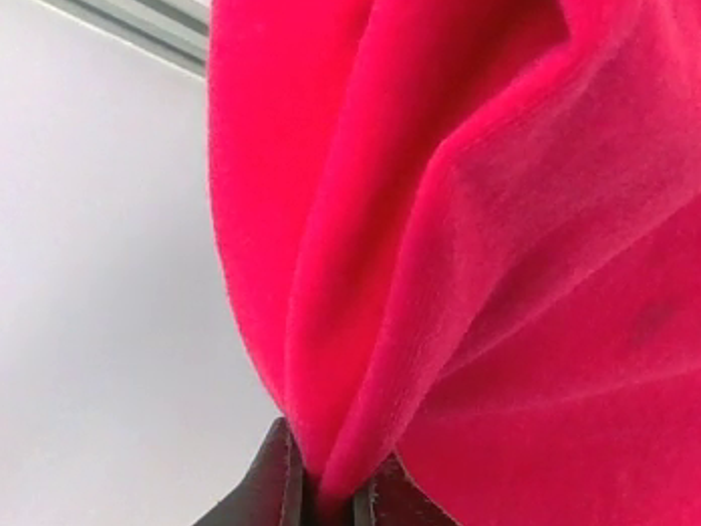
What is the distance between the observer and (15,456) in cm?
40.4

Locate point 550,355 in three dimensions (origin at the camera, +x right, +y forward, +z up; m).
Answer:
(0.040, 0.159, -0.019)

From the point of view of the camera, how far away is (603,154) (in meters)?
0.136

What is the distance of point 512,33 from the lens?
0.401ft

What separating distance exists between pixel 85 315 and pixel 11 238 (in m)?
0.058

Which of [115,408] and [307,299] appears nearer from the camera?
[307,299]

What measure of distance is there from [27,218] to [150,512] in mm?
183

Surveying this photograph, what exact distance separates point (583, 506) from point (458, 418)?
0.048 meters

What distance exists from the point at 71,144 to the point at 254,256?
358 millimetres

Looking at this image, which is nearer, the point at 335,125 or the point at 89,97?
the point at 335,125

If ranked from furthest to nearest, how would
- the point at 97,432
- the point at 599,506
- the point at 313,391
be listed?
the point at 97,432 > the point at 599,506 > the point at 313,391

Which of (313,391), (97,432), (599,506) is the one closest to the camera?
(313,391)

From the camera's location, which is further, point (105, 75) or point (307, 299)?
point (105, 75)

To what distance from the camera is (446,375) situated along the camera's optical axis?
142mm

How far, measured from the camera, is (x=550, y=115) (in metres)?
0.123

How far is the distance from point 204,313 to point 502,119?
0.403m

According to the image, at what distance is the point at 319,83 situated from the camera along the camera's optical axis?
123 millimetres

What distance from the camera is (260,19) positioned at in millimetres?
123

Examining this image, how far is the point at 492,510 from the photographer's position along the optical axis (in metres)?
0.164

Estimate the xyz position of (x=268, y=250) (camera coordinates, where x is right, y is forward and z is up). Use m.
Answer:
(-0.013, 0.126, 0.002)

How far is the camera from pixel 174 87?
1.652 ft

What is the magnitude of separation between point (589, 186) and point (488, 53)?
0.032 metres

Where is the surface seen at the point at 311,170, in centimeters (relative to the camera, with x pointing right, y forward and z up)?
(-0.6, 12.4, 1.4)
